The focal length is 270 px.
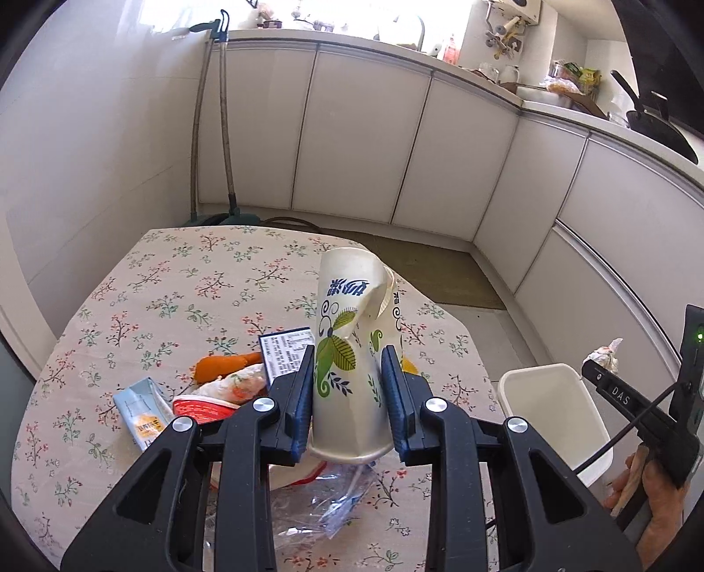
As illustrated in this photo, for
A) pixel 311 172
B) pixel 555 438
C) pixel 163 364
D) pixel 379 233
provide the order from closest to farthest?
pixel 163 364
pixel 555 438
pixel 311 172
pixel 379 233

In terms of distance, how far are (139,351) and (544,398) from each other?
615 millimetres

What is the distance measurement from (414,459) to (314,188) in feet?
3.143

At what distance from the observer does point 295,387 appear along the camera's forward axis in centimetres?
8.9

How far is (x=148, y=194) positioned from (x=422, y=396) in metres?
0.792

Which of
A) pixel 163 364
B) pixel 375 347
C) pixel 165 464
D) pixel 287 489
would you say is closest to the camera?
pixel 165 464

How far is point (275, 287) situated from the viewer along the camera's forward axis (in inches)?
14.13

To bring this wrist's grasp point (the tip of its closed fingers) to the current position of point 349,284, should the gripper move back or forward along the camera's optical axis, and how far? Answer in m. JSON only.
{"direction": "back", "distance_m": 0.022}

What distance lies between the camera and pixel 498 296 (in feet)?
3.100

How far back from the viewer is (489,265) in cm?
101.8

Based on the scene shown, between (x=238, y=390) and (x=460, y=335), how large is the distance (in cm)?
30.3

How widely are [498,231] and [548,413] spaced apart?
2.429ft

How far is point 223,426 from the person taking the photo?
70 mm

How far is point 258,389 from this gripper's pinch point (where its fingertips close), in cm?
12.3

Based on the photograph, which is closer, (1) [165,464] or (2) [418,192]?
(1) [165,464]

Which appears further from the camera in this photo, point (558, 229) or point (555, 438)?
point (558, 229)

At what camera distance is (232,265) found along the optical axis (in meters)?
0.372

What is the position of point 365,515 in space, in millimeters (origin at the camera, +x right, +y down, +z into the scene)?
(11, 190, 168)

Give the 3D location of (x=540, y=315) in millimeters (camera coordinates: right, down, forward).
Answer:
(565, 81, 677)

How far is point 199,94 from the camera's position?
1.712 feet

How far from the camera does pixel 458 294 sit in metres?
0.898

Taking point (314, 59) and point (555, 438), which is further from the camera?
point (314, 59)

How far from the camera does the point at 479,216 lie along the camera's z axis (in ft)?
3.343

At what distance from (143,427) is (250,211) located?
921 mm

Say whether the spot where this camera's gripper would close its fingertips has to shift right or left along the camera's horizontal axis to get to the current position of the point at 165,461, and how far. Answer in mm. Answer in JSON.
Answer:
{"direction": "left", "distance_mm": 49}

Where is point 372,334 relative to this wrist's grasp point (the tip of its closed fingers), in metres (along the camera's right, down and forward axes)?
(0.008, -0.017, -0.026)

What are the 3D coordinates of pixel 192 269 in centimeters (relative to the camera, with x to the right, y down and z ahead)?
(-23.5, -2.7, 35.0)
